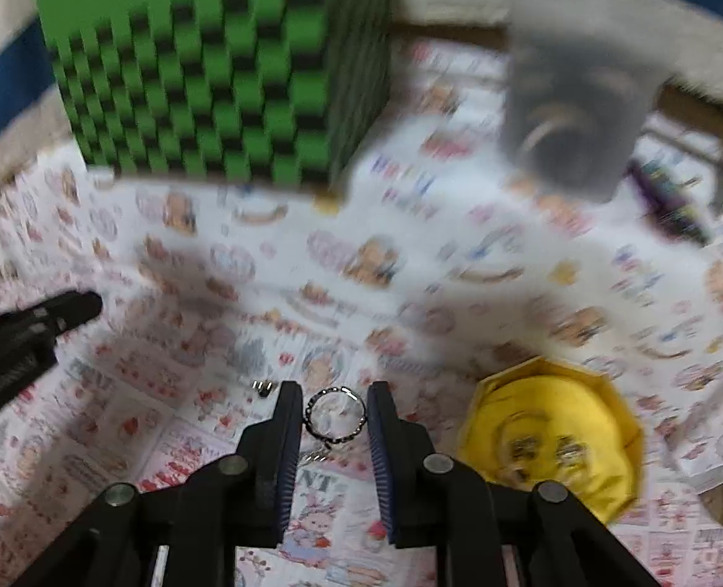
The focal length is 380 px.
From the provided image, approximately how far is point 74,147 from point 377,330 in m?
0.281

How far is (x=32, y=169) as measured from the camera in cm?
23.9

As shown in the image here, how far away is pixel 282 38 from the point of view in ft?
0.380

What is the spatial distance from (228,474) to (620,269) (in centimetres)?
18.9

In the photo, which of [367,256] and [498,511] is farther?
[367,256]

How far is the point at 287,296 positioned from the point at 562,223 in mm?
178

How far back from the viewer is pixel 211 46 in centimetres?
12.1

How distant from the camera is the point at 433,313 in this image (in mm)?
227

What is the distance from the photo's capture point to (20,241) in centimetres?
34.4

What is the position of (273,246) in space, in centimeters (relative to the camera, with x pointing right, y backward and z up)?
(-5.3, -22.4, 2.9)

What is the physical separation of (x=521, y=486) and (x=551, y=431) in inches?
1.80

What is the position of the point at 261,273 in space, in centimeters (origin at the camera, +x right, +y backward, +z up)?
(-6.5, -24.3, 1.3)

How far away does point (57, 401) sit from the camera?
212 mm

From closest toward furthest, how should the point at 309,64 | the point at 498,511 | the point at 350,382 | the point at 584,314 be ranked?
the point at 498,511, the point at 309,64, the point at 584,314, the point at 350,382

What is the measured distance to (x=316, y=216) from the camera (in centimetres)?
20.0

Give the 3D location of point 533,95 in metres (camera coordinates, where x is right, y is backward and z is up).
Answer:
(0.083, -0.148, 0.093)

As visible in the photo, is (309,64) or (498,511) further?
(309,64)

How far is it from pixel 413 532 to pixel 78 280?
0.398m

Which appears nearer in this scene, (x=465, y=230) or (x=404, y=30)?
(x=465, y=230)

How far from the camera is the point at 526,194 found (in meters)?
0.166

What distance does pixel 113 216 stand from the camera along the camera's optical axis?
9.68 inches

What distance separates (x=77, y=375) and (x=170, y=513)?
248mm

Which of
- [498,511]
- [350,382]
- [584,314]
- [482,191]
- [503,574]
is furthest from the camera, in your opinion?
[350,382]
